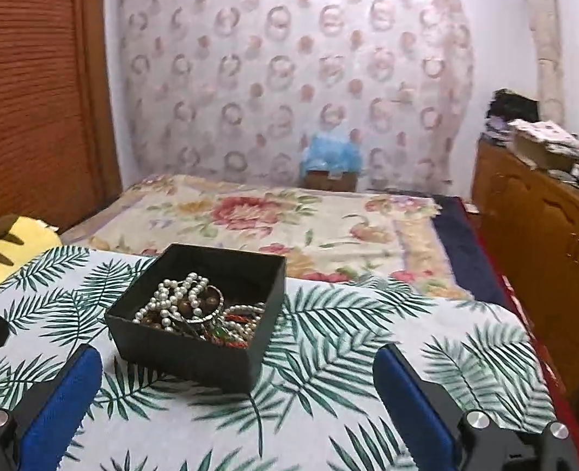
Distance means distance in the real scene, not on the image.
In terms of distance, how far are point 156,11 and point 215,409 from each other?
2354mm

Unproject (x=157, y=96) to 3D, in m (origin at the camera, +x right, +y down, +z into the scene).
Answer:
(-0.855, -0.958, 2.006)

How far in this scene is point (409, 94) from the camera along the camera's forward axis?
185.6 centimetres

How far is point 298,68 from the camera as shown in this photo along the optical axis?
1.90 m

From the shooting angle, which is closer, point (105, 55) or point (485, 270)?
point (485, 270)

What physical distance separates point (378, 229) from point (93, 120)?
122.2 cm

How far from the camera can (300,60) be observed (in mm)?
1869

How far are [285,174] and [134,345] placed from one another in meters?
2.00

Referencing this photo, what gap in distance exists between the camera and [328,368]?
275mm

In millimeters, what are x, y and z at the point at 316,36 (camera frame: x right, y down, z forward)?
(204, -1206, 1791)

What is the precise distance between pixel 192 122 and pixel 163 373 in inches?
82.24

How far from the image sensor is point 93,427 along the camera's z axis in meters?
0.20

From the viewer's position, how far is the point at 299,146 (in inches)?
82.96

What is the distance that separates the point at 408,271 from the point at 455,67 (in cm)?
156.5

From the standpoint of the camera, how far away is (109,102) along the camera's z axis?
1.95 meters

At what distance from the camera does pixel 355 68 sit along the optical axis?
1856 millimetres

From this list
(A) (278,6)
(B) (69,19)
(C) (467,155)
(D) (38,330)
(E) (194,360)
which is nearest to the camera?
(E) (194,360)

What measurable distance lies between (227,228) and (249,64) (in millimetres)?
1285

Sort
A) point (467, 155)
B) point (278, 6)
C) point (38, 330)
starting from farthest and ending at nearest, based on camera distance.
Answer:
point (467, 155) > point (278, 6) > point (38, 330)

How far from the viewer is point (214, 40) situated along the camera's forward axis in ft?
6.00

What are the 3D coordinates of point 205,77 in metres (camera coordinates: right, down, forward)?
(-0.508, -1.023, 1.944)

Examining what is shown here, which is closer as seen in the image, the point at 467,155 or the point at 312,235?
the point at 312,235

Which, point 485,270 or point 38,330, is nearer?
point 38,330
